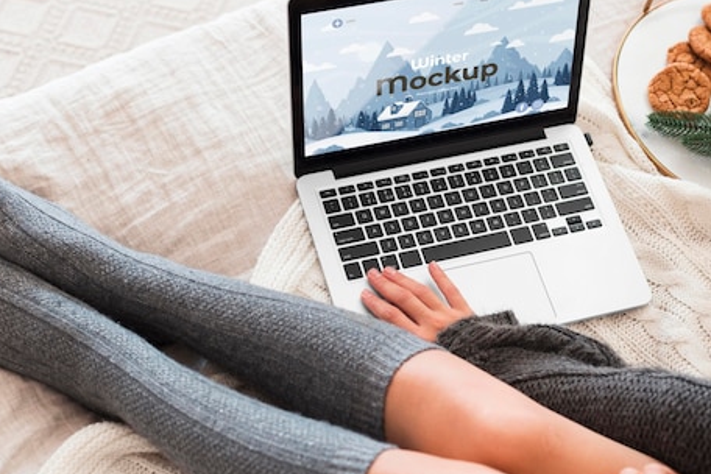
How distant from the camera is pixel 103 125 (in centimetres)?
107

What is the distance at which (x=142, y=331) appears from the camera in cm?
102

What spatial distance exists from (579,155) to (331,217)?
0.27m

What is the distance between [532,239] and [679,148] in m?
0.20

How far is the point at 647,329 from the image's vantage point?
997 millimetres

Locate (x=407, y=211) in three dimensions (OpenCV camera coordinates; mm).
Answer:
(53, -26, 1037)

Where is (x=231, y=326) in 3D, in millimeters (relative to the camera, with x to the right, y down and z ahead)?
(-113, 82, 945)

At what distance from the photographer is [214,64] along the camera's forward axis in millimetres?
1120

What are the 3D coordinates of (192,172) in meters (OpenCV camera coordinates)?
(-0.17, -0.07, 1.06)

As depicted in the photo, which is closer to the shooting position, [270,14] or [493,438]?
[493,438]

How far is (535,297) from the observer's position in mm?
999

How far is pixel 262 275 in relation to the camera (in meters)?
1.01

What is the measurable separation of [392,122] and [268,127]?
0.14m

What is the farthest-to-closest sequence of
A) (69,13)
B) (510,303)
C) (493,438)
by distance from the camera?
(69,13)
(510,303)
(493,438)

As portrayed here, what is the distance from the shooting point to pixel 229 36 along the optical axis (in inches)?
44.8

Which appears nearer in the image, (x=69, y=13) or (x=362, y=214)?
(x=362, y=214)

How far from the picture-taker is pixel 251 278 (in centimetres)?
101

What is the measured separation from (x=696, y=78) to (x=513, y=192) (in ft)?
0.80

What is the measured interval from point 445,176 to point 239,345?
28 centimetres

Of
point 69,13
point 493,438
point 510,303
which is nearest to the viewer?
point 493,438

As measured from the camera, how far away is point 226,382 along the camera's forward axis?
0.98m

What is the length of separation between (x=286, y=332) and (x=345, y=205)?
0.17 m

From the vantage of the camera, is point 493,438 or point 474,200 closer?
point 493,438
